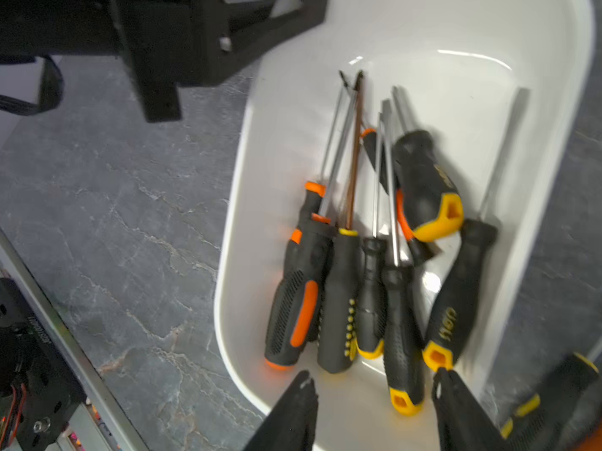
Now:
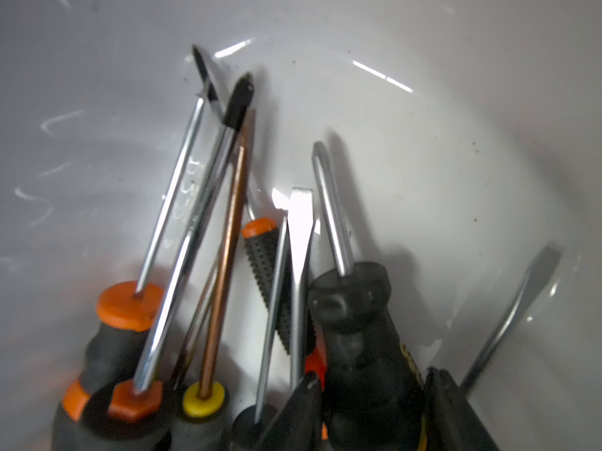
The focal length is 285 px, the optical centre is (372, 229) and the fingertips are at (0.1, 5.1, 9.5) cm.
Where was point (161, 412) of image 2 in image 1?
[331, 227]
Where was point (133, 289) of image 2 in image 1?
[313, 179]
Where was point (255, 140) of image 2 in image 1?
[363, 100]
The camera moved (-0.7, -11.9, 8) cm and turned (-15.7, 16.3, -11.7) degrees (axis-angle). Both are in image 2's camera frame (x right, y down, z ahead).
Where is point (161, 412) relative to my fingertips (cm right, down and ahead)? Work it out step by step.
Match in image 1: (331, 227)
Lens distortion: small
With the camera's turn undone = (331, 227) rotated by (15.7, -16.3, 11.7) degrees = (248, 124)
Parallax in y = 124 - 412 = -288 px
Pixels from centre = 124 - 229 = -105 px
Depth = (focal length * move down - pixels from centre * move ahead) / parallax = (285 * (-11.9) - (-105) * 8) / (-288) = (-3391.5 - (-840)) / (-288) = -2551.5 / (-288) = 8.9 cm
Right of the camera ~ -6.6 cm
Down from the camera ~ 5.4 cm
From the fingertips = (right, down, depth) - fingertips = (-6.6, 5.4, 8.9) - (0.1, 5.1, 9.5) = (-6.7, 0.3, -0.6) cm
Between the fingers? no
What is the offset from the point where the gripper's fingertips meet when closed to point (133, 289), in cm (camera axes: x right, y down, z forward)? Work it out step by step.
Match in image 1: (313, 179)
Lens distortion: small
With the camera's turn undone = (313, 179) rotated by (15.7, -16.3, 11.7) degrees = (233, 58)
Parallax in y = 58 - 289 = -231 px
Pixels from centre = 58 - 229 = -171 px
Depth = (focal length * move down - pixels from centre * move ahead) / parallax = (285 * (-11.9) - (-171) * 8) / (-231) = (-3391.5 - (-1368)) / (-231) = -2023.5 / (-231) = 8.8 cm
Right of the camera ~ -7.5 cm
Down from the camera ~ 1.7 cm
From the fingertips = (right, down, depth) - fingertips = (-7.5, 1.7, 8.8) - (0.1, 5.1, 9.5) = (-7.6, -3.4, -0.7) cm
Between the fingers? no
